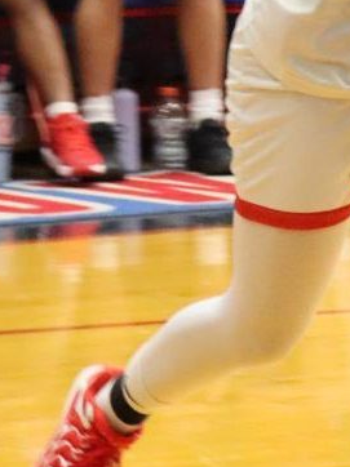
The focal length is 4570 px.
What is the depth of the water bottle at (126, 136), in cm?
1360.9
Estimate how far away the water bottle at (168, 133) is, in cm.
1364.3
